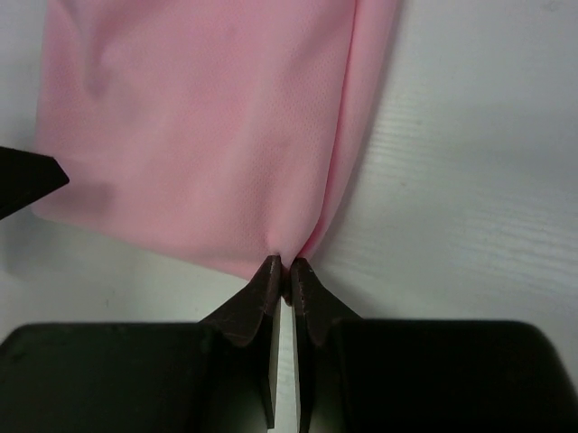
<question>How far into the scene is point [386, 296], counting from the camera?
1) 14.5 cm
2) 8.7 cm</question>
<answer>1)</answer>
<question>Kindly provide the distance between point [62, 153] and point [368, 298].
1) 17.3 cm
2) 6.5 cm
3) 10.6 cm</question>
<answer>1)</answer>
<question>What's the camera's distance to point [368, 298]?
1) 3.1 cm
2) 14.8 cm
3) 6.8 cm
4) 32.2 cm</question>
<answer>2)</answer>
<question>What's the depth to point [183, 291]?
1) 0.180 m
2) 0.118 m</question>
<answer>1)</answer>
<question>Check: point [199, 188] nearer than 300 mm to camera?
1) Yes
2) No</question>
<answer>1)</answer>
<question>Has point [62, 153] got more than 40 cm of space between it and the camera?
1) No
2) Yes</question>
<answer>1)</answer>
